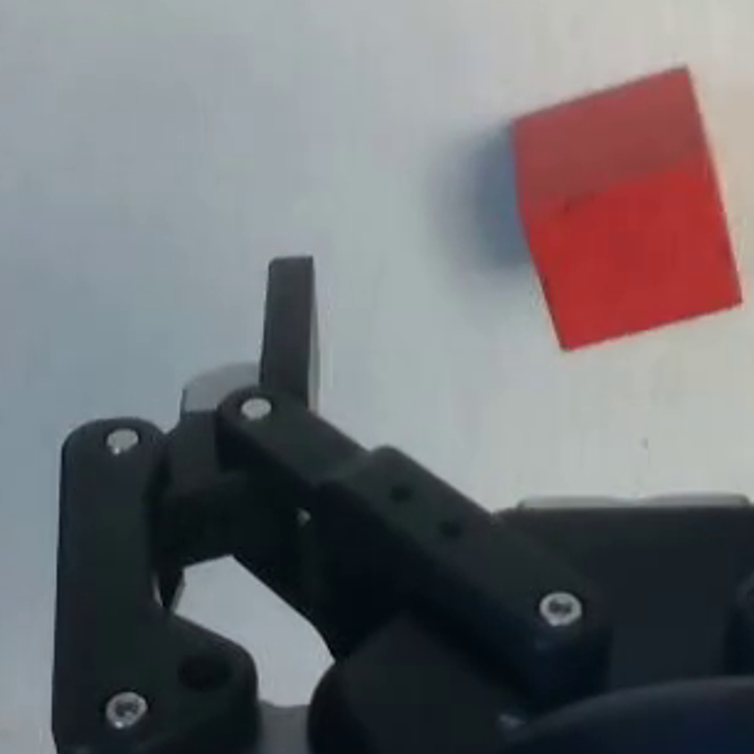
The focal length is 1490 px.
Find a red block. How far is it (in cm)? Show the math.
Location: (627, 208)
Edges: (591, 95), (654, 328)
Size in pixels = √((654 − 591)² + (328 − 95)²) = 241 px
Real size ≈ 6.6 cm
Depth = focal length × real size ÷ size in pixels = 1490 × 6.6 ÷ 241 = 40.8 cm
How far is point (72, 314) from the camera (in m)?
0.47
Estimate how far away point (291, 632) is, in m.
0.56
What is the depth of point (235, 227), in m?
0.45
